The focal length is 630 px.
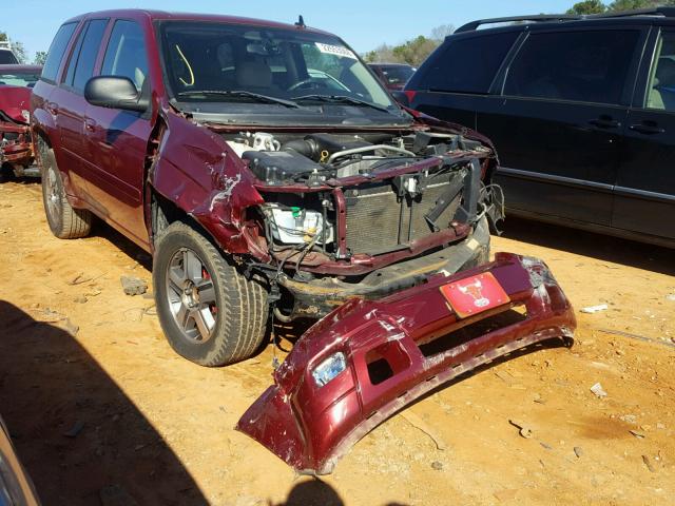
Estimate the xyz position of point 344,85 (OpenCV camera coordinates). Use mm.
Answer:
(49, -1197, 4508)

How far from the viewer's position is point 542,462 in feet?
9.14

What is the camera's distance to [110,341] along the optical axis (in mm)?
3896

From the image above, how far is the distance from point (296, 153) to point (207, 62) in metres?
0.94

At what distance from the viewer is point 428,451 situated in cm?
284

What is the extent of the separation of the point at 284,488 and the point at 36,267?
368 centimetres

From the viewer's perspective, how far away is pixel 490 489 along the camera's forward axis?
8.52 feet

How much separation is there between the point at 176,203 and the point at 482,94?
12.1 feet

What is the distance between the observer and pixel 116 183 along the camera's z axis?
4148 mm

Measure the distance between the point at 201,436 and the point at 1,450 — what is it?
137 cm

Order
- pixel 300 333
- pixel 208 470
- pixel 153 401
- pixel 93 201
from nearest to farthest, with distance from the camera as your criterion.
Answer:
pixel 208 470 → pixel 153 401 → pixel 300 333 → pixel 93 201

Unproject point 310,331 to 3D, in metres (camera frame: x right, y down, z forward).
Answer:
(-0.12, 0.37, 2.93)

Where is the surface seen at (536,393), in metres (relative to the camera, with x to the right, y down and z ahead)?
(1.06, 0.75, 3.35)

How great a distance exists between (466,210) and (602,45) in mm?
2566

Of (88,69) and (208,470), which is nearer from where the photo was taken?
(208,470)

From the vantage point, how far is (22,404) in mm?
3193

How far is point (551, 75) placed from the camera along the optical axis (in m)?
5.52

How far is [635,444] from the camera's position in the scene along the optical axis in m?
2.93

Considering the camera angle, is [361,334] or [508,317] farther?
[508,317]

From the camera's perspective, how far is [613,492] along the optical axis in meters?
2.59

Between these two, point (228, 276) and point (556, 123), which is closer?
point (228, 276)

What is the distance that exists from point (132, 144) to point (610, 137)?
3.62 metres

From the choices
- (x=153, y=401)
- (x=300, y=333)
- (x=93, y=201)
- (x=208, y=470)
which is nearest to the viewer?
(x=208, y=470)
